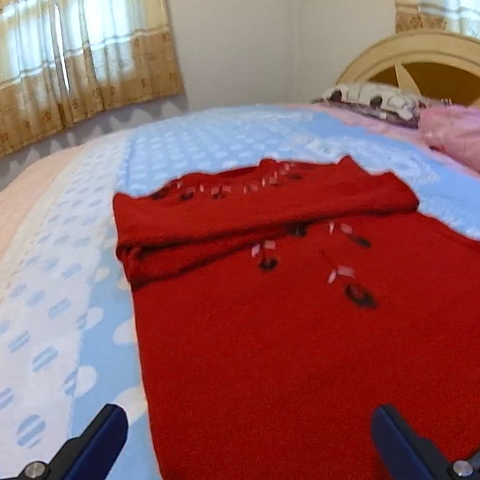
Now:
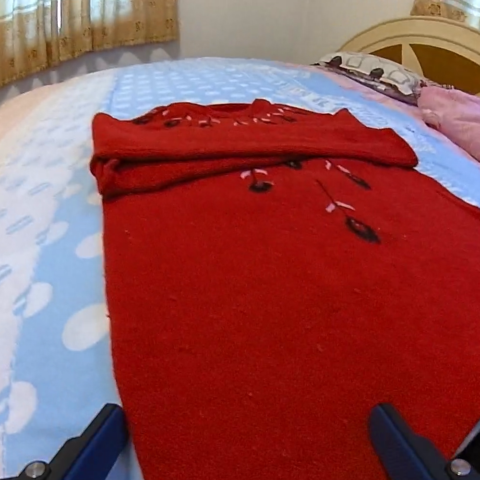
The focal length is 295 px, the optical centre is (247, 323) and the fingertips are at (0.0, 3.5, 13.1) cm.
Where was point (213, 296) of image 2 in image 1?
[230, 380]
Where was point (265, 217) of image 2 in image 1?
[273, 297]
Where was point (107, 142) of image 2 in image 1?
[128, 229]
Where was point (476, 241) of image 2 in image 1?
[474, 282]
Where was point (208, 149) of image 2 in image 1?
[220, 229]
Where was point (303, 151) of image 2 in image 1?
[307, 217]
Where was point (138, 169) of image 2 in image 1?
[160, 255]
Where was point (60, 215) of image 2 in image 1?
[94, 300]
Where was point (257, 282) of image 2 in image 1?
[266, 364]
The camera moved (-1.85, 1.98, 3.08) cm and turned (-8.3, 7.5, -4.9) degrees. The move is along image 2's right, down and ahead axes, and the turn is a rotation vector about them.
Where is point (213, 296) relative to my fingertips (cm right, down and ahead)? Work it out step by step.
Same point in image 1: (230, 380)
Lens distortion: small
With the camera's turn undone = (230, 380) rotated by (8.3, -7.5, 4.9) degrees = (188, 334)
Disparity in y = 334 - 296 = 38 px
Pixels from centre = 334 - 323 = 11 px
Depth = (focal length × move down - pixels from centre × move ahead) / disparity = (295 × 1.98 - 11 × 3.08) / 38 = (584.1 - 33.88) / 38 = 550.22 / 38 = 14.5 cm
Right of the camera = (x - centre x) × depth / focal length = (213 - 247) × 14.5 / 295 = -1.7 cm
Down from the camera = (y - centre y) × depth / focal length = (296 - 323) × 14.5 / 295 = -1.3 cm
From the fingertips = (right, down, depth) - fingertips = (-1.7, -1.3, 14.5) - (0.0, 3.5, 13.1) = (-1.7, -4.8, 1.4) cm
Between the fingers? no
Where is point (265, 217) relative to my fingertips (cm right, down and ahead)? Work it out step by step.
Same point in image 1: (273, 297)
Lens distortion: too large to triangulate
Estimated depth ≈ 18.5 cm
Right of the camera ≈ 1.2 cm
Down from the camera ≈ -7.0 cm
From the fingertips = (right, down, depth) - fingertips = (1.2, -7.0, 18.5) - (0.0, 3.5, 13.1) = (1.2, -10.5, 5.4) cm
Between the fingers? no
